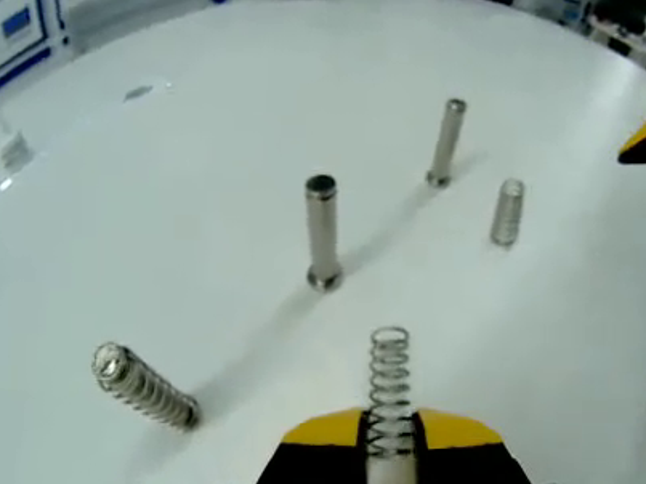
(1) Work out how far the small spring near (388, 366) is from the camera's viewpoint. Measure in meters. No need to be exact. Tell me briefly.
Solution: The small spring near (388, 366) lies at roughly 0.13m from the camera.
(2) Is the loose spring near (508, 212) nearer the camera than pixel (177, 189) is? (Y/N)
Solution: Y.
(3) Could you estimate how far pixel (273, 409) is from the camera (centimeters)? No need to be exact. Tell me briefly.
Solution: Pixel (273, 409) lies at roughly 12cm from the camera.
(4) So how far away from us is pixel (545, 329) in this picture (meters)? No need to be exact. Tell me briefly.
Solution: Measured from the camera, pixel (545, 329) is 0.14m away.
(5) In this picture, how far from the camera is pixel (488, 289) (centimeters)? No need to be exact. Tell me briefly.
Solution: The camera sees pixel (488, 289) at a depth of 16cm.
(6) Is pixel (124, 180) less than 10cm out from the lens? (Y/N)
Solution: N.
